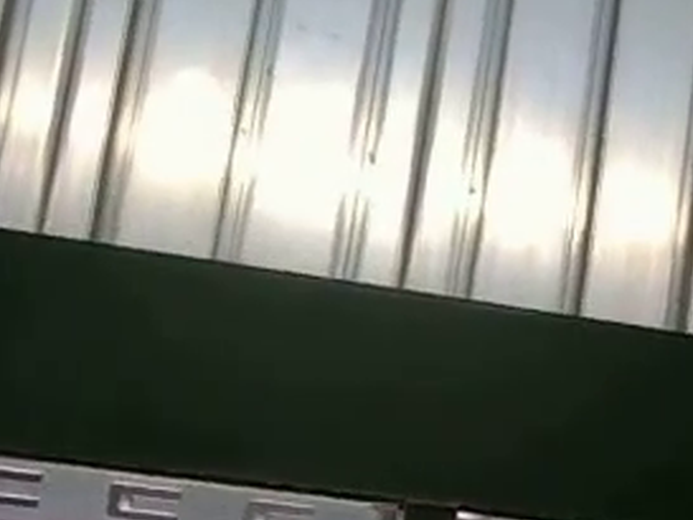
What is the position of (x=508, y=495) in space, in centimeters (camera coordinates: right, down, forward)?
(2.8, 4.0, 16.8)

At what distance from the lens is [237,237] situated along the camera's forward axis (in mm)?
357

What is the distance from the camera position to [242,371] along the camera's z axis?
171mm

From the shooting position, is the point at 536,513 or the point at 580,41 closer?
the point at 536,513

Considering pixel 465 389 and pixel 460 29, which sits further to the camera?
pixel 460 29

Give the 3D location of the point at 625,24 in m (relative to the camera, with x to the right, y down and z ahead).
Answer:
(0.104, -0.088, 0.372)

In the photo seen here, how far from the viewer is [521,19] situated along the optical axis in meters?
0.371

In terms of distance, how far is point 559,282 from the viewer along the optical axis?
1.167ft

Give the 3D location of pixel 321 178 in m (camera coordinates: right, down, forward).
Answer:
(-0.008, -0.028, 0.360)

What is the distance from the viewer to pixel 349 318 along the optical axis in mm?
172

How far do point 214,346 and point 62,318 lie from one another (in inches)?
0.96

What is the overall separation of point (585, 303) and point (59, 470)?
0.743 ft

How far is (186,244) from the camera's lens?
0.356 meters

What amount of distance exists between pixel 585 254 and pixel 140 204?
0.507 feet

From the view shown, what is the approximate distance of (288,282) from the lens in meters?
0.173

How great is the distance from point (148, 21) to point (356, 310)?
225 millimetres

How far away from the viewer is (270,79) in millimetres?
365

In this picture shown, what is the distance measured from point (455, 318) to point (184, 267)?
1.80 inches

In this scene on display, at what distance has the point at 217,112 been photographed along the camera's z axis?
363 mm

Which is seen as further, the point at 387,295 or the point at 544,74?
the point at 544,74

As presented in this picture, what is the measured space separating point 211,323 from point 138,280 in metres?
0.014
